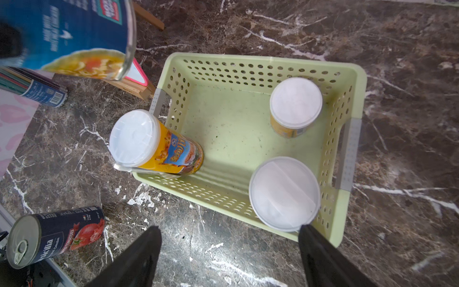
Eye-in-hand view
blue-and-yellow can visible? Yes or no? yes
Point to a dark can. (55, 234)
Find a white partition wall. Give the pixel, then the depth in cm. I can't find the white partition wall in this picture.
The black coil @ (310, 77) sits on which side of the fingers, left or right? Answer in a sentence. This image doesn't seem to have a black coil in it.
